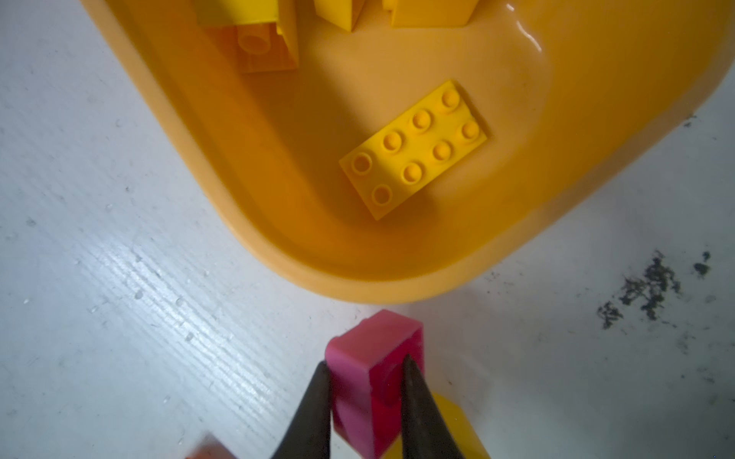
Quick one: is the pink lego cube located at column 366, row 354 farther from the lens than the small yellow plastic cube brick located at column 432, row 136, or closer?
closer

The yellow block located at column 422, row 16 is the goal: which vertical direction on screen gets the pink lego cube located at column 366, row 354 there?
up

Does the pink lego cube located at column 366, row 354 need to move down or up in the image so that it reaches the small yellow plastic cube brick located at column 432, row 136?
up

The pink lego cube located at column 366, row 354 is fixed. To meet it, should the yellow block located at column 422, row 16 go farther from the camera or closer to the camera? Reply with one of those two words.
closer

